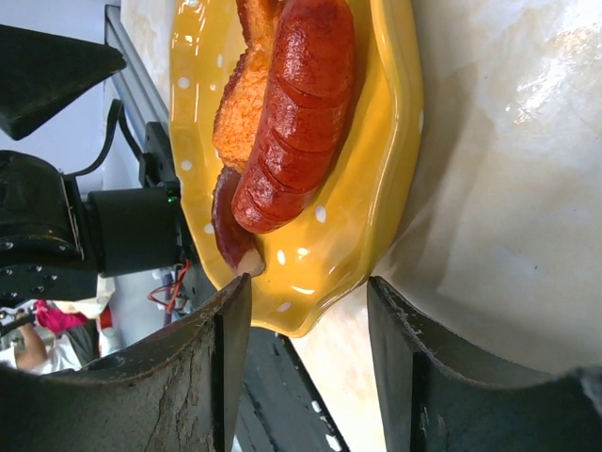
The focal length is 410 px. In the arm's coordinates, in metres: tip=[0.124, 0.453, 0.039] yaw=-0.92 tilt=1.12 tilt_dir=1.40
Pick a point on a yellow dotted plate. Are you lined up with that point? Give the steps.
Yellow dotted plate: at (324, 251)
Where the gripper would land, going straight down: (340, 278)
Gap right in the image ≈ -0.015 m
Gap up in the image ≈ 0.009 m
Image right, in the arm's axes = (cos(yaw), sin(yaw)) = (cos(-0.92), sin(-0.92)) = (0.606, -0.796)
Image up, in the arm's axes = (-sin(yaw), cos(yaw)) = (0.796, 0.606)
Move = gap right × image right + gap up × image up = -0.015 × (0.606, -0.796) + 0.009 × (0.796, 0.606) = (-0.002, 0.017) m
Target = tip + move = (0.124, 0.453) + (-0.002, 0.017) = (0.122, 0.470) m
Length of the move = √((-0.002)² + 0.017²) = 0.017 m
Lined up (within 0.02 m)? 0.017 < 0.02, so yes
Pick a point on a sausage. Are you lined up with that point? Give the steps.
Sausage: at (309, 75)
Where the gripper would land, going straight down: (340, 278)
Gap right in the image ≈ 0.013 m (measured parallel to the ground, though from here the point appears left of the landing spot)
Gap up in the image ≈ 0.070 m
Image right, in the arm's axes = (cos(yaw), sin(yaw)) = (cos(-0.92), sin(-0.92)) = (0.606, -0.796)
Image up, in the arm's axes = (-sin(yaw), cos(yaw)) = (0.796, 0.606)
Move = gap right × image right + gap up × image up = 0.013 × (0.606, -0.796) + 0.070 × (0.796, 0.606) = (0.064, 0.032) m
Target = tip + move = (0.124, 0.453) + (0.064, 0.032) = (0.188, 0.485) m
Length of the move = √(0.064² + 0.032²) = 0.072 m
Lined up (within 0.02 m)? 0.072 ≥ 0.02, so no
